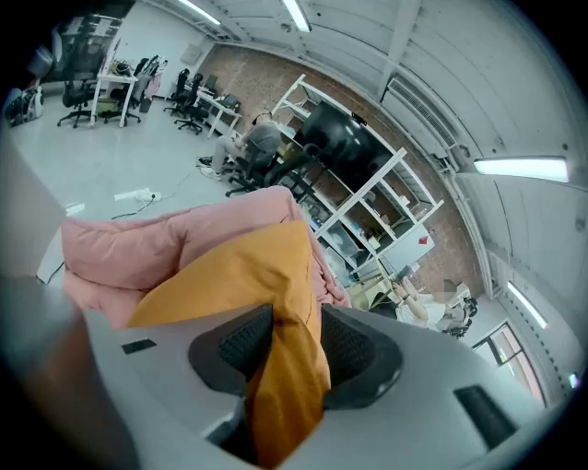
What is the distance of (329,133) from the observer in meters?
1.63

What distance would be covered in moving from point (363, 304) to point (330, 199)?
1938 mm

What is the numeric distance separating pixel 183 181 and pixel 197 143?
1402 millimetres

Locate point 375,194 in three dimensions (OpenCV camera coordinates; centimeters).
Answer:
(151.4, -75.0, 232.4)

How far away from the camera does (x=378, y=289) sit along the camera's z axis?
169.3 cm

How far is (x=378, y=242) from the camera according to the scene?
2.21 meters

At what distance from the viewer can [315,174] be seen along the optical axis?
2450 millimetres

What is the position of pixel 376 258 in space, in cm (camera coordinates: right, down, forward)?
(93.9, 26.7, 143.9)

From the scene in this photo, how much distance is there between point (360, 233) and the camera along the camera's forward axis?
2.25 metres

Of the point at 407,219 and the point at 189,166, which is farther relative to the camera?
the point at 407,219

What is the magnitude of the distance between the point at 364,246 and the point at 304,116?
2463mm

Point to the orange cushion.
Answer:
[249,267]

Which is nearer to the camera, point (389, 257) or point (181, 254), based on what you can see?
point (181, 254)

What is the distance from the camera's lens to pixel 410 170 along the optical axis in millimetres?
1549

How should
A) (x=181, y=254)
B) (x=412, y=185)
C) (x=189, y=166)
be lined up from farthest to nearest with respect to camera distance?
(x=412, y=185) > (x=189, y=166) > (x=181, y=254)

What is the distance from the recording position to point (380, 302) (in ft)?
4.28

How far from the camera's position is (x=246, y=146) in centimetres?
144.2

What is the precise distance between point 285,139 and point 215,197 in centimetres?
156.9
